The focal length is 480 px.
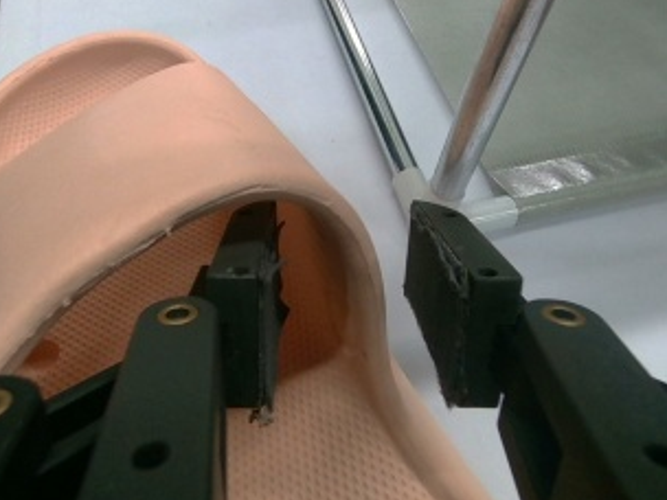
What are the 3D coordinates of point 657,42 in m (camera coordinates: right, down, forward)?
(0.146, -0.094, 0.220)

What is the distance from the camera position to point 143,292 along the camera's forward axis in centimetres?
14.3

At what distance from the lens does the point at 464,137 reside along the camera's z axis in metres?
0.121

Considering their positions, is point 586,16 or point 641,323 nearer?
point 641,323

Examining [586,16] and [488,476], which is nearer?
[488,476]

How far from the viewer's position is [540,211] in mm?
167

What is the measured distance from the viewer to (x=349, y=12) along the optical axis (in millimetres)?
224

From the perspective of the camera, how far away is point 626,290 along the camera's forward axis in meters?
0.159

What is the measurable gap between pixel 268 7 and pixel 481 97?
156 millimetres

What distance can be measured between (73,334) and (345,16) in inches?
6.84

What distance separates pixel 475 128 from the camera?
0.385ft

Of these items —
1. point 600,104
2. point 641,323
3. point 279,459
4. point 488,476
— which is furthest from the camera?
point 600,104

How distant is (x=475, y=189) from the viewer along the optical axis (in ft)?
0.568

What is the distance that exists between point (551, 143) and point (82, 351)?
0.178 m

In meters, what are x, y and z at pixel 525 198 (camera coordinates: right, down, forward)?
(0.066, -0.018, 0.167)

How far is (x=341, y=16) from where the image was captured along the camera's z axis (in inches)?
8.45

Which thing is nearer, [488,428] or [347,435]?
[347,435]

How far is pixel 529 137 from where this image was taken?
188 mm

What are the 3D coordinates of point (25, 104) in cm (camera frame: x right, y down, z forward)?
(-9.4, -4.5, 13.9)

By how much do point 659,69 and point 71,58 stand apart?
0.234 m

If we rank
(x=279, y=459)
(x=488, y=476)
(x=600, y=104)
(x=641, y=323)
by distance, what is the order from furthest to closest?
1. (x=600, y=104)
2. (x=641, y=323)
3. (x=488, y=476)
4. (x=279, y=459)

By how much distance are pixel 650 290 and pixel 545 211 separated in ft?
0.135

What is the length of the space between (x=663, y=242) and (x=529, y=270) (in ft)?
0.165
